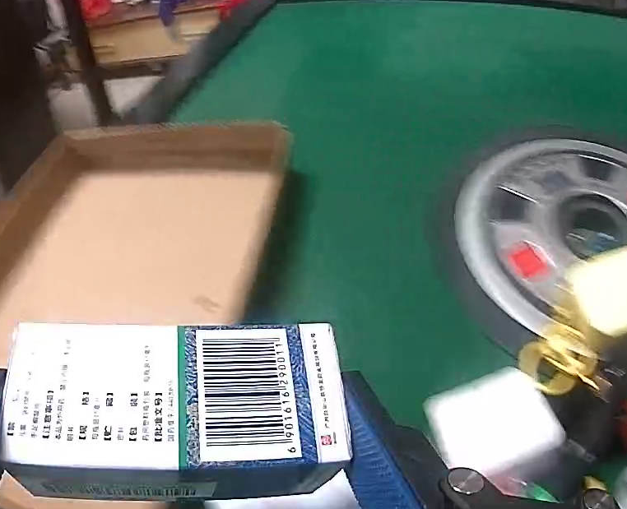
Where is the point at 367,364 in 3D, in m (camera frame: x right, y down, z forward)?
(0.031, 0.059, 0.270)

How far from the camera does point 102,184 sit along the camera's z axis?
40.2 cm

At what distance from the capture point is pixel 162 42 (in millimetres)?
2192

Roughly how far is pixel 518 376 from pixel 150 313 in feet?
0.717

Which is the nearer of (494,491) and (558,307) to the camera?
(494,491)

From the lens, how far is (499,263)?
0.302m

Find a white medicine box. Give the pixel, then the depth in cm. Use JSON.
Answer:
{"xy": [170, 402], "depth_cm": 9.7}

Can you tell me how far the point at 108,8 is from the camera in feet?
7.506

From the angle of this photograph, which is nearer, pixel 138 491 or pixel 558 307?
pixel 138 491

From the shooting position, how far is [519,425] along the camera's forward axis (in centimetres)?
19.8

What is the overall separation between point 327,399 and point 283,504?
0.390 ft

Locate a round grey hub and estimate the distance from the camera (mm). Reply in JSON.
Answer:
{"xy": [590, 233], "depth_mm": 305}

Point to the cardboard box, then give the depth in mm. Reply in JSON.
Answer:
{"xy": [129, 266], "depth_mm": 334}

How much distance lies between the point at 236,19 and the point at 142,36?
1.870 metres

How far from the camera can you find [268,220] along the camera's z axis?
33.2 centimetres

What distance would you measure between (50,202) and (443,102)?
35.2 centimetres

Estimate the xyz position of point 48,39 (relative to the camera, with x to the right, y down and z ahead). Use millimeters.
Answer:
(-973, -842, 1615)

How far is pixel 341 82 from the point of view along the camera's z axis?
0.483 metres

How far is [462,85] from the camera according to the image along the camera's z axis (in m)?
0.446

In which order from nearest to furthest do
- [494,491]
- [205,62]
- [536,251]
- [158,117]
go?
[494,491], [536,251], [158,117], [205,62]
